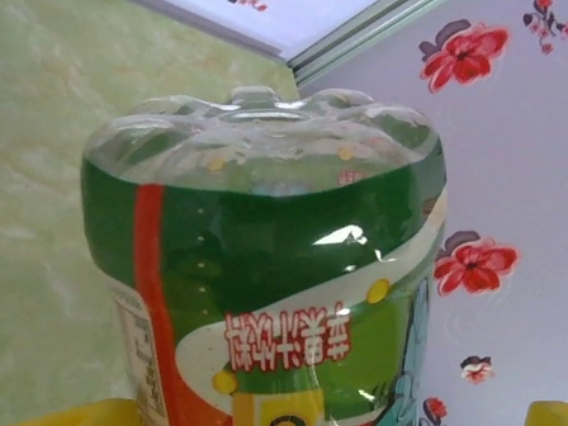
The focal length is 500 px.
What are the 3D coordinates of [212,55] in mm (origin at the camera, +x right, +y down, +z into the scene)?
(-82, -182, 593)

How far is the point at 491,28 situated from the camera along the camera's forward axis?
0.623m

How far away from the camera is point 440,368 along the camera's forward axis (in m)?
0.663

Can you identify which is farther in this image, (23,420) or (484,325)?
(484,325)

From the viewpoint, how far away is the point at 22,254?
0.344 meters

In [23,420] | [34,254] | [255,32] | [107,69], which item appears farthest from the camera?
[255,32]

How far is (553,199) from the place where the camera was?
0.579 m

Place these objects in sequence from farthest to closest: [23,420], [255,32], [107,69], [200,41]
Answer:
[255,32] > [200,41] > [107,69] > [23,420]

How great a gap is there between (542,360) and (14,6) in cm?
65.5

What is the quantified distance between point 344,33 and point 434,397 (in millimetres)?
530

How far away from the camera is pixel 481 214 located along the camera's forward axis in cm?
63.1

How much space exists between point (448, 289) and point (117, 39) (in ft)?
1.615

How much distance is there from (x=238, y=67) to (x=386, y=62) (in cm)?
22.0

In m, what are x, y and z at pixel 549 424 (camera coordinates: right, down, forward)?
(0.045, 0.035, 0.078)

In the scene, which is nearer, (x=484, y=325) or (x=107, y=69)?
(x=107, y=69)

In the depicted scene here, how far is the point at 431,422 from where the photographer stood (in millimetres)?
670

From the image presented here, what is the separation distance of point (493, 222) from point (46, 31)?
1.726 ft

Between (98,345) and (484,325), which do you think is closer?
(98,345)

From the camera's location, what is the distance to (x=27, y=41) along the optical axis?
409mm

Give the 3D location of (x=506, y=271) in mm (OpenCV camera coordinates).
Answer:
(285, 75, 612)

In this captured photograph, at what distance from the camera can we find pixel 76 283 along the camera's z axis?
366 millimetres

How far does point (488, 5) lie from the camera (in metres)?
0.625

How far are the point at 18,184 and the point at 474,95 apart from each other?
1.734 ft
